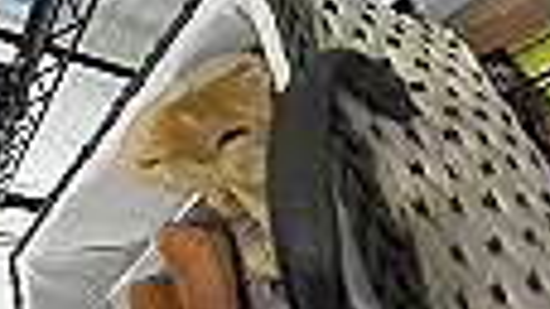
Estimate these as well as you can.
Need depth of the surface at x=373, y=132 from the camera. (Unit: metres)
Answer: about 0.15 m
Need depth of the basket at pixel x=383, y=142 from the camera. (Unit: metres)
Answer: about 0.15 m
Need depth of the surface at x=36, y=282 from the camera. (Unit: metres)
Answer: about 0.38 m
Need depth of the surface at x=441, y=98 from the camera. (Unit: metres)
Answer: about 0.20 m
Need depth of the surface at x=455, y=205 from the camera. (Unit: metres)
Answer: about 0.16 m
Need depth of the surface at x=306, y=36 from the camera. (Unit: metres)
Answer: about 0.17 m
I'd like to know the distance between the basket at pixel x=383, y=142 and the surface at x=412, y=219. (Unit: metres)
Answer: about 0.03 m
